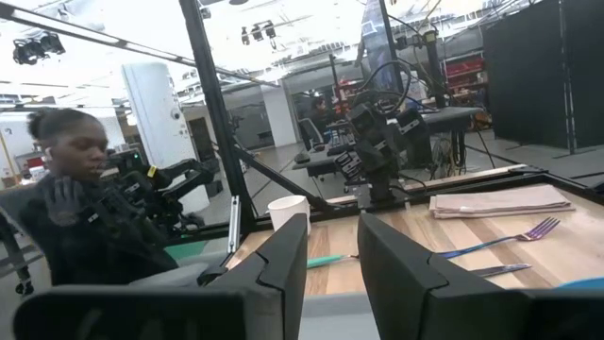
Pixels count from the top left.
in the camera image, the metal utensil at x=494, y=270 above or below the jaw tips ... below
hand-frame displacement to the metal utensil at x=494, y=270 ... 26 centimeters right; 23 centimeters down; 26 centimeters forward
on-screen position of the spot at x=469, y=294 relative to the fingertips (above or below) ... below
